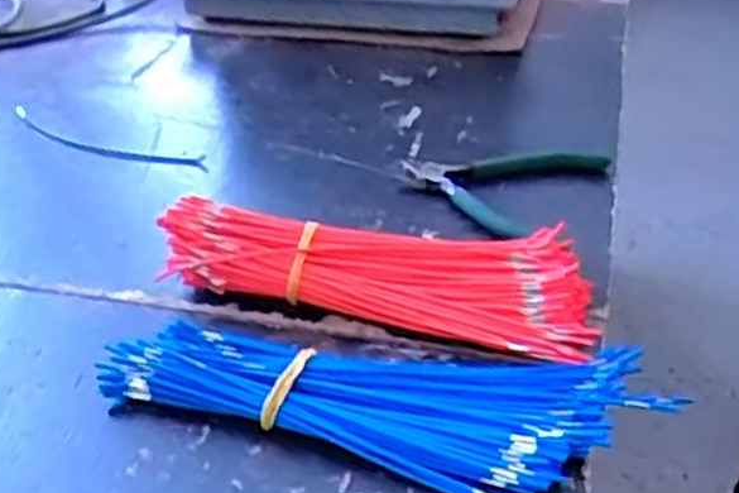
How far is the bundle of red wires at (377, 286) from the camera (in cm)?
55.8
